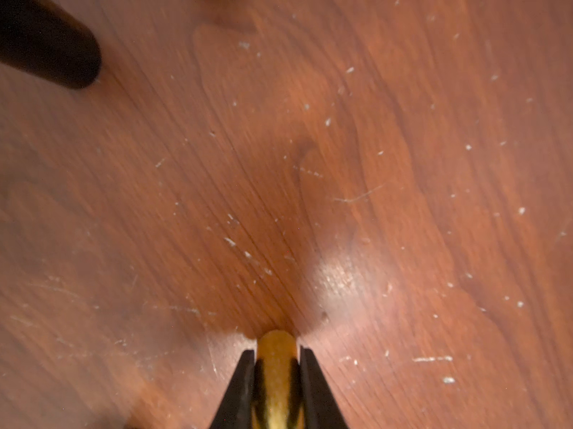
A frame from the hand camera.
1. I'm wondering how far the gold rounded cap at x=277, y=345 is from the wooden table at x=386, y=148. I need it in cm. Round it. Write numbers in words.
eight centimetres
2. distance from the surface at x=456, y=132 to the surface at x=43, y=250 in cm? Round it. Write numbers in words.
seventeen centimetres
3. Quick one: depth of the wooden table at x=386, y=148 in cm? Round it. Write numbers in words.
nine centimetres
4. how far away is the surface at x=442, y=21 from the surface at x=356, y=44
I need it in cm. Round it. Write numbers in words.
three centimetres
